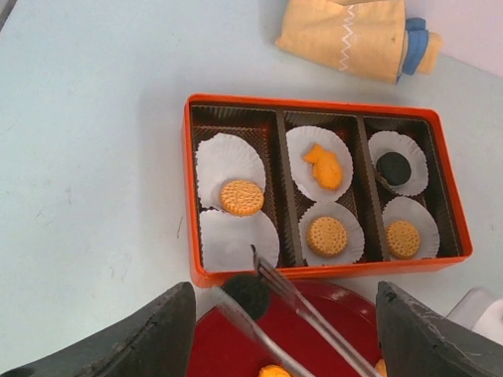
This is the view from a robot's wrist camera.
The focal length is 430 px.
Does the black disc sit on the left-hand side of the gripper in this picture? no
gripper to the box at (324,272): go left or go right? right
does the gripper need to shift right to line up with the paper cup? no
